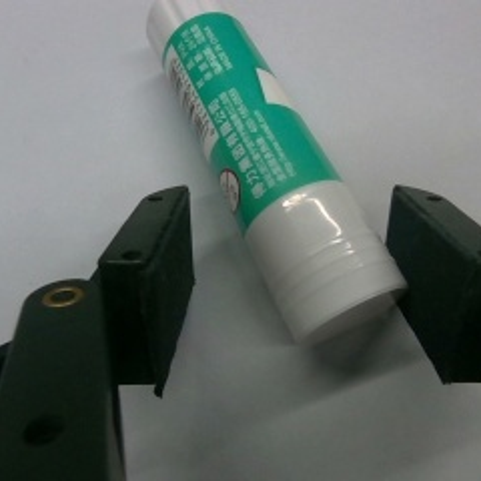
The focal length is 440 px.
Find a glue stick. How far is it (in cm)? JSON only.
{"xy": [333, 277], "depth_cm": 8.2}
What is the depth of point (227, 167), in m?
0.097
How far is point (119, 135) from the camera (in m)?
0.125
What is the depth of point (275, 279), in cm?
9.1
